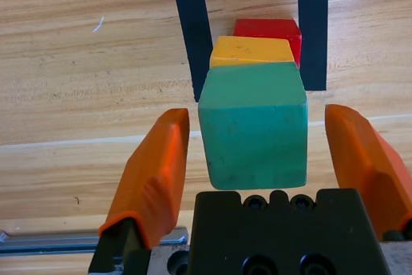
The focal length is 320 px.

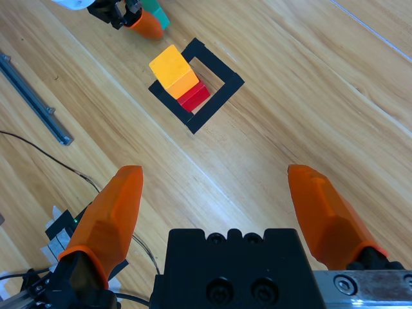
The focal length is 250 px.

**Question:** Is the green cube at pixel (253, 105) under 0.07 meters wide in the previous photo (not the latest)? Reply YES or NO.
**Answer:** YES

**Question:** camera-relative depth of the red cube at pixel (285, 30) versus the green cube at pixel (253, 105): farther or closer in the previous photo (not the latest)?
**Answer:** farther

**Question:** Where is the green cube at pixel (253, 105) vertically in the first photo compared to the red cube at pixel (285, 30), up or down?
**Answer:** down

